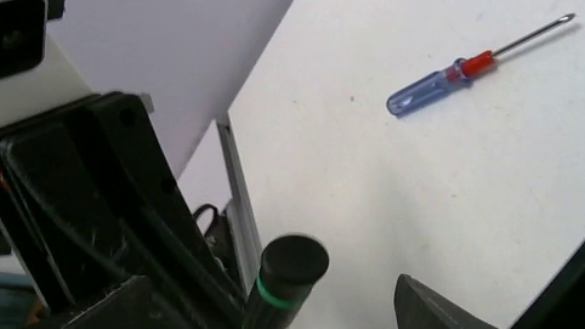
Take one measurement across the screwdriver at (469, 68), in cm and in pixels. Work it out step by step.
Physical span ≈ 15.6 cm
Edges: (388, 109), (575, 16)
Span in pixels = sqrt((575 - 388)^2 + (109 - 16)^2) = 209 px
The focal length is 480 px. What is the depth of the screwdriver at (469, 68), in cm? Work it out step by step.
Depth = focal length * physical span / span in pixels = 480 * 15.6 / 209 = 35.8 cm
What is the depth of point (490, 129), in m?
0.35
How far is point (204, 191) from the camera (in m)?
0.78
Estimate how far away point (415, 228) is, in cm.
39.4
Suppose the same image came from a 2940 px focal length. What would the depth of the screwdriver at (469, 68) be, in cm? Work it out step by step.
Depth = focal length * physical span / span in pixels = 2940 * 15.6 / 209 = 219.4 cm
